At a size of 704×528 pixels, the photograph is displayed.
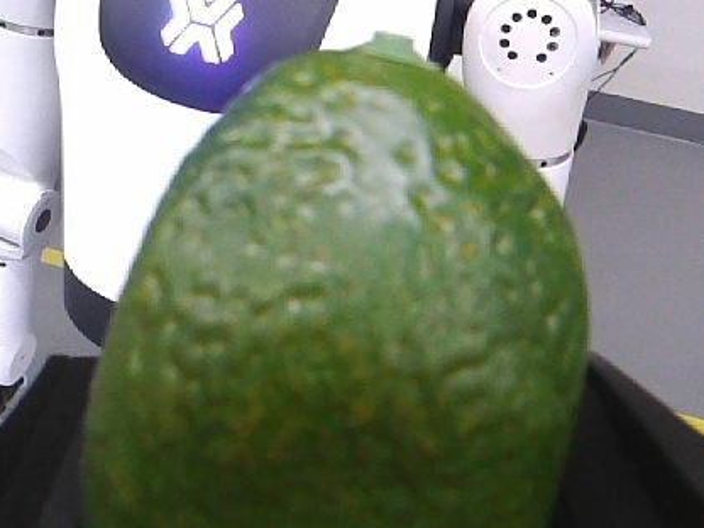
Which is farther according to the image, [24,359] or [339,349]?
[24,359]

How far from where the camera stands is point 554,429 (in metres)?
0.092

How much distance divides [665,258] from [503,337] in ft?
9.048

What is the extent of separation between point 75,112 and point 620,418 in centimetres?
60.1

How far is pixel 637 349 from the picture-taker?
2268mm

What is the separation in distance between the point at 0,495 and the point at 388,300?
0.047m

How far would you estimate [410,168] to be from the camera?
88mm

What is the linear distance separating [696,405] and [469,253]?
2222 mm

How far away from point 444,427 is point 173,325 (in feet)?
0.095

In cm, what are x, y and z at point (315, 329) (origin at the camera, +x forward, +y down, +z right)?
(8.1, 0.6, -0.4)

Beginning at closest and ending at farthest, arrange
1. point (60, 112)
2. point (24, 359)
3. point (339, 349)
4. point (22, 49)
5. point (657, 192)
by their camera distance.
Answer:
point (339, 349) < point (22, 49) < point (60, 112) < point (24, 359) < point (657, 192)

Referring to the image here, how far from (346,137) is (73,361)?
0.170 feet

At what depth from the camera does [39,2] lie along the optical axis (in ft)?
2.286

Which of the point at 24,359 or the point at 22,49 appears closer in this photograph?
the point at 22,49

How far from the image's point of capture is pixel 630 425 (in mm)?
98

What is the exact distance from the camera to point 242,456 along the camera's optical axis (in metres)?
0.083

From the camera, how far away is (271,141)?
0.090 m

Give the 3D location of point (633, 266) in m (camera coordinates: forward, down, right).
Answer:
(2.605, 0.004, 0.856)

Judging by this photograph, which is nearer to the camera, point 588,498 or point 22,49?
point 588,498

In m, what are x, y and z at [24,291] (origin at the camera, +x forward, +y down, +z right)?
(0.885, 0.030, -0.348)

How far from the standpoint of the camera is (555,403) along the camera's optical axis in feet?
0.301

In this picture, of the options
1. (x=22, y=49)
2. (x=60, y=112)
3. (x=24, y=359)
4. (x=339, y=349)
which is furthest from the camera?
(x=24, y=359)

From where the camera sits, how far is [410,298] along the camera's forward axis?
83 millimetres
